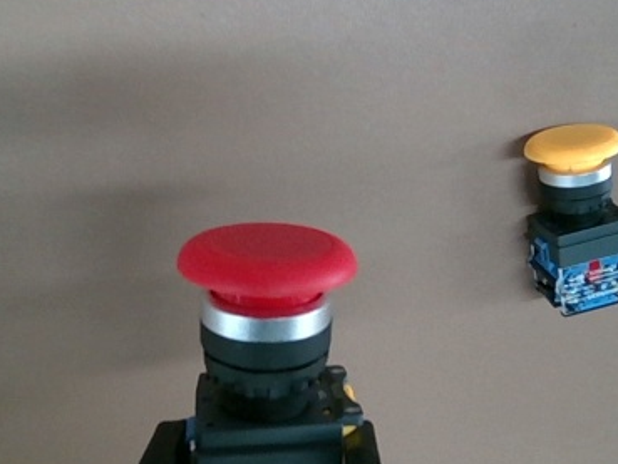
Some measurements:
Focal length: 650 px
What's the distance from my viewpoint to the point at (x=506, y=443)?
roughly 33.6 cm
What's the distance from my viewpoint to the point at (x=362, y=345)?
roughly 30.9 cm
What's the distance from my viewpoint to the point at (x=282, y=56)?
roughly 26.3 cm
What's the distance from my viewpoint to the point at (x=463, y=334)?
roughly 31.3 cm
